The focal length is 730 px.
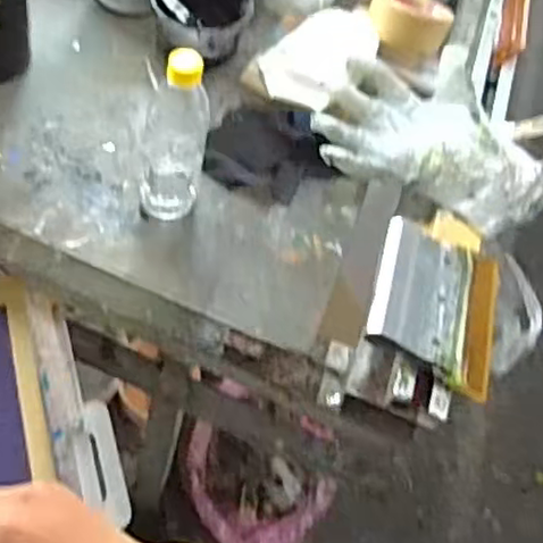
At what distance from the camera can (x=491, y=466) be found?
1693mm

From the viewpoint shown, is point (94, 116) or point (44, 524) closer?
point (44, 524)

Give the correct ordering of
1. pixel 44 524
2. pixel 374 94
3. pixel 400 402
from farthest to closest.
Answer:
1. pixel 374 94
2. pixel 400 402
3. pixel 44 524

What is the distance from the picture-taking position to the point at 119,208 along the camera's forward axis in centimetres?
80.6

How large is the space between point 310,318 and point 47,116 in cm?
39.5

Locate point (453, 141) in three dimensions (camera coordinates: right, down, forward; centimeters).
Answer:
(20.9, -15.5, 86.8)

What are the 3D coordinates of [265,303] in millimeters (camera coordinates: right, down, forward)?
(-9, 29, 773)

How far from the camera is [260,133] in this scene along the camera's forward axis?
2.805ft

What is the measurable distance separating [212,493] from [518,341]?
566 mm

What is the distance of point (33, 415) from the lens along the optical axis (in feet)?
2.611

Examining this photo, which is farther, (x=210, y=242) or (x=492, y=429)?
(x=492, y=429)

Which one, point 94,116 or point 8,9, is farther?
point 94,116

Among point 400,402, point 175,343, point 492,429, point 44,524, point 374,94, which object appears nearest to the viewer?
point 44,524

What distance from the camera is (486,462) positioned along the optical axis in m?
1.696

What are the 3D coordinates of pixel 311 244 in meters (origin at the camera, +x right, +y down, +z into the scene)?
(0.042, -0.033, 0.832)

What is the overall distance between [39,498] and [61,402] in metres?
0.396

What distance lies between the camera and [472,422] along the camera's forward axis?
1721 mm

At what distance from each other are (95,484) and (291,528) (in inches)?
21.96

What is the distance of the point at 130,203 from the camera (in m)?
0.812

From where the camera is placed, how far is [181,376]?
83.5 centimetres

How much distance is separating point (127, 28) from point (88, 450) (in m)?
0.549

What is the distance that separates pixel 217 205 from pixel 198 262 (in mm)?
84

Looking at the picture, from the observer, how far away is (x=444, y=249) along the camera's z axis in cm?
80.1
